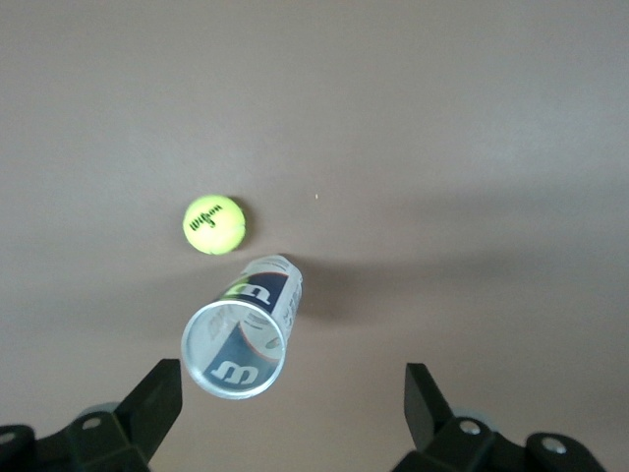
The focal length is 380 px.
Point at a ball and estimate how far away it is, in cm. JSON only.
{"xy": [212, 220], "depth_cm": 41.7}
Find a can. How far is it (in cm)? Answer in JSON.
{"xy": [230, 348], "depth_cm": 34.4}
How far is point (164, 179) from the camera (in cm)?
47.3
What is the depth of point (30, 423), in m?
0.53
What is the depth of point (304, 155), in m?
0.46
